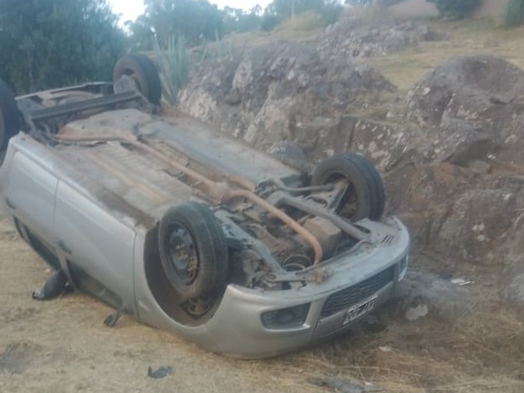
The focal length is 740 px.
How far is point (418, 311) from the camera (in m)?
5.109
